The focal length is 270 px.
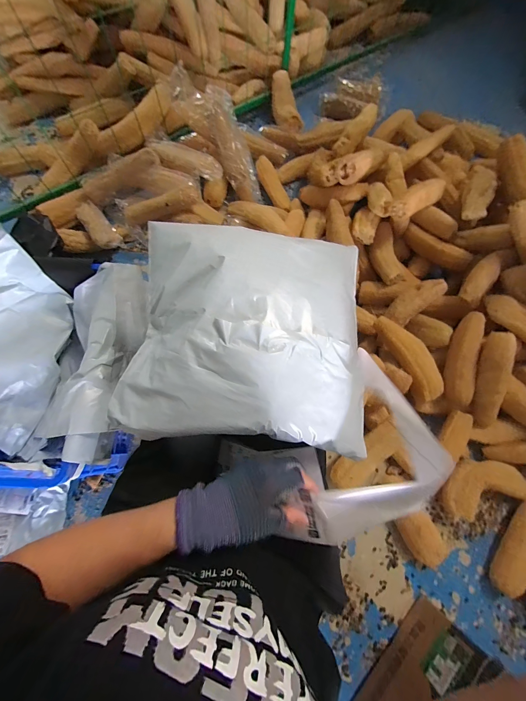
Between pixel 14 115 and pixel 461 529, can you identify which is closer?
pixel 461 529

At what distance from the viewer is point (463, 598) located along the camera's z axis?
687 millimetres

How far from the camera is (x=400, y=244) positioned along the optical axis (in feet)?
3.06

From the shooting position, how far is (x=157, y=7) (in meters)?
1.05

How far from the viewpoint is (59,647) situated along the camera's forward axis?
0.28 metres

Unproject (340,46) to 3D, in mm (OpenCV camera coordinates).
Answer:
(368, -1439, 1293)

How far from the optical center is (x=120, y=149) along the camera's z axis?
97.6cm

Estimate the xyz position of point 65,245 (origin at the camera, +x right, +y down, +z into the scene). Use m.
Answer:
(-0.652, -0.348, 0.905)

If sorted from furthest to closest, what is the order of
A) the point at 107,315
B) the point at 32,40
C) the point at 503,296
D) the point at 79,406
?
the point at 32,40, the point at 503,296, the point at 107,315, the point at 79,406

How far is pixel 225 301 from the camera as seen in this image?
1.013ft

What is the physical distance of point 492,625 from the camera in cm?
67.7

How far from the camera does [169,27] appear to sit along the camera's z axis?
3.581ft

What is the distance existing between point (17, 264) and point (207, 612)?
0.82m

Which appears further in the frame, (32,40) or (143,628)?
(32,40)

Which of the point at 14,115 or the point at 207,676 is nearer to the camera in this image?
the point at 207,676

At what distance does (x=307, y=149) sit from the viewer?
1.06 meters

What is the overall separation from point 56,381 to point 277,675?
800 millimetres

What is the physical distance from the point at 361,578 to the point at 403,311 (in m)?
0.71

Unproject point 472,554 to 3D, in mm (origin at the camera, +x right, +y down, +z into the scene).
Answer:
(552, 538, 719)

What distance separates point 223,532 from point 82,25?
1672mm

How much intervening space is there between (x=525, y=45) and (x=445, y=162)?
3.677 feet

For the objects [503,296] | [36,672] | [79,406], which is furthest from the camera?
[503,296]

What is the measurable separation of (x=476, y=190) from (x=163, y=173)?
0.99 m
